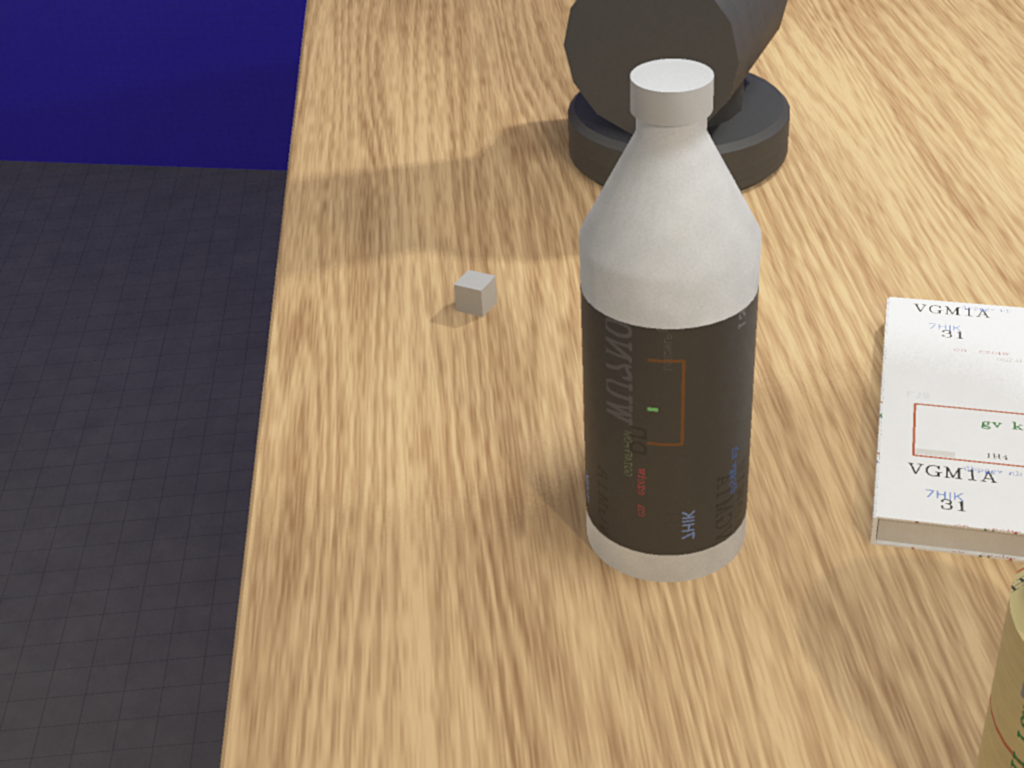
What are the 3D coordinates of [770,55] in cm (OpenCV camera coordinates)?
(19.1, -24.2, 107.9)

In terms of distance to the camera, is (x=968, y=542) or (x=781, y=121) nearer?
(x=968, y=542)

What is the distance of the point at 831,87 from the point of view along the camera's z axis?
1027 mm

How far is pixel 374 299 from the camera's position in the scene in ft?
2.70

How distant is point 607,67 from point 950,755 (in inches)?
18.95

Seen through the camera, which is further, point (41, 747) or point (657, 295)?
point (41, 747)

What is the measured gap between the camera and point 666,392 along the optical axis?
564 millimetres

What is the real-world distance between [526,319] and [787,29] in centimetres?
44.8

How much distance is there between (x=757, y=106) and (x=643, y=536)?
0.41 meters

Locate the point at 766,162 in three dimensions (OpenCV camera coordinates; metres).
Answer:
(0.157, -0.137, 0.904)

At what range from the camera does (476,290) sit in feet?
2.60

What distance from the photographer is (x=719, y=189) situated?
0.54m

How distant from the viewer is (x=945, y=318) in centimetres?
74.8

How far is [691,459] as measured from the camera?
0.58 m

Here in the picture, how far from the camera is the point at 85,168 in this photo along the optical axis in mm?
3136

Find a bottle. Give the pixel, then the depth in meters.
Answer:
(668, 339), 0.550 meters

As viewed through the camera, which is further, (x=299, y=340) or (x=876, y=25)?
(x=876, y=25)

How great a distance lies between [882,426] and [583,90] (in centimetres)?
31.9
